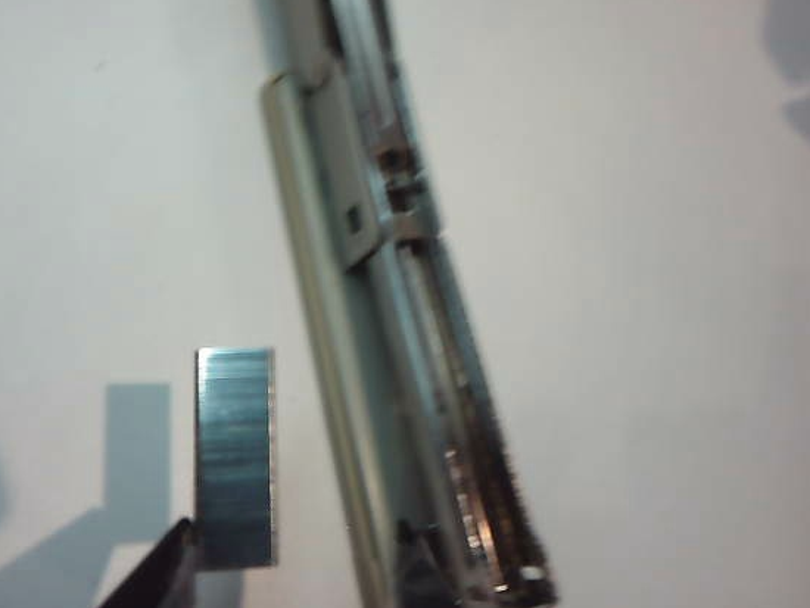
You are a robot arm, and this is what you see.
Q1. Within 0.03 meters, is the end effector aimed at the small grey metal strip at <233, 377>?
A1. Yes

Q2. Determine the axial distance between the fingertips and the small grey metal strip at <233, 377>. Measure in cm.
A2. About 2.5 centimeters

